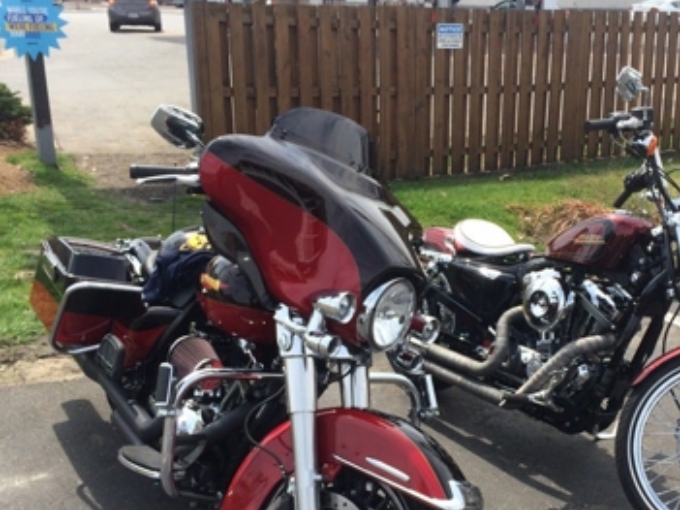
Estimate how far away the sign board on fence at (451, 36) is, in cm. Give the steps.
Endpoints: (435, 36), (463, 36)
Physical span ≈ 28.6 cm
Apparent span = 463 - 435 = 28 px
Focal length ≈ 940 px
Depth = focal length × physical span / apparent span = 940 × 28.6 / 28 = 960.1 cm
